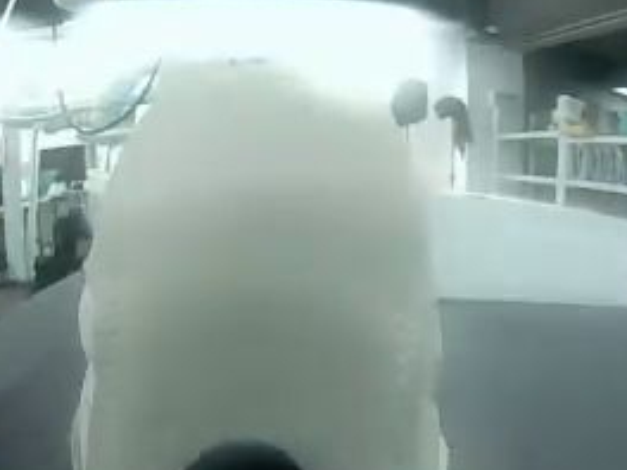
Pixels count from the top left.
Q: For this image, is the surface at (611,77) less than 6.7 meters away from the camera?
A: Yes
Q: Please tell me the depth of the surface at (466,34) as seen from the camera. In metres, please.
A: 5.01
Q: How far back from the lens is the surface at (547,34), in metres?
A: 4.58
Q: Could you estimate how much farther the surface at (592,70) is from the camera than the surface at (22,276), in metres?
A: 2.64
